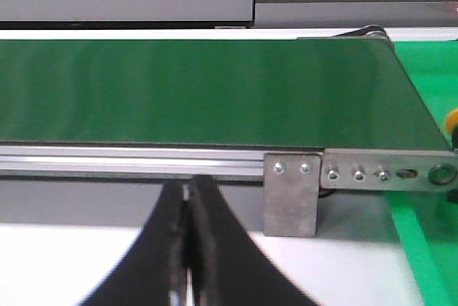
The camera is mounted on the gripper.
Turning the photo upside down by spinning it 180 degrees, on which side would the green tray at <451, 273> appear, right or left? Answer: left
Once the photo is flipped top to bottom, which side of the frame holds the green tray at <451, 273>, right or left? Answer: right
